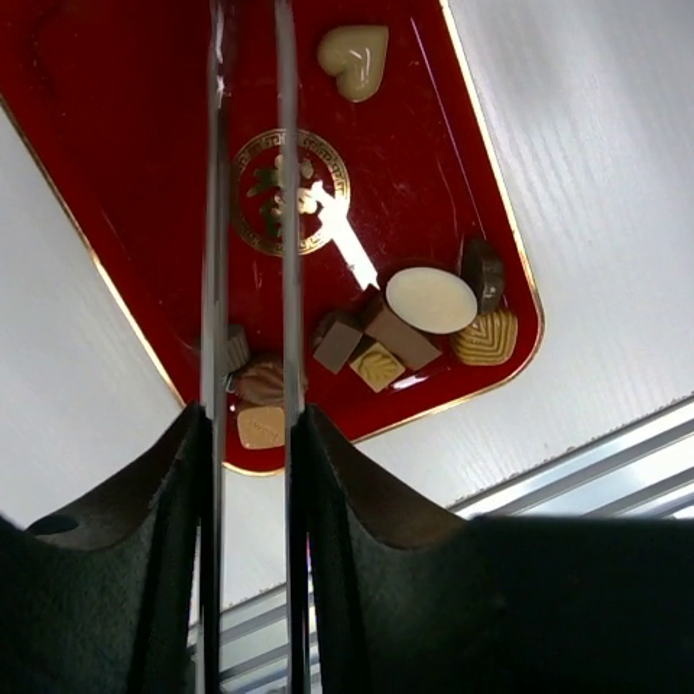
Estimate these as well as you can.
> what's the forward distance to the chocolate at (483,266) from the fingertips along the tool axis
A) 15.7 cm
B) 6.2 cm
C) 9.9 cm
C)
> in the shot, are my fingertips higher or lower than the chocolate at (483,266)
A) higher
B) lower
B)
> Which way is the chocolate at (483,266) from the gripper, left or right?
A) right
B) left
A)
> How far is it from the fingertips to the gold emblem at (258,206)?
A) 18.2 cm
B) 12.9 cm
B)
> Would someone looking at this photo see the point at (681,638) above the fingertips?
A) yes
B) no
B)
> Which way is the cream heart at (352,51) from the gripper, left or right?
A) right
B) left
A)
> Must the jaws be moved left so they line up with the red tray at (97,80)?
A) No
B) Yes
B)
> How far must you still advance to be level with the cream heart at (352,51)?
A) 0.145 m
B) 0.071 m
A)
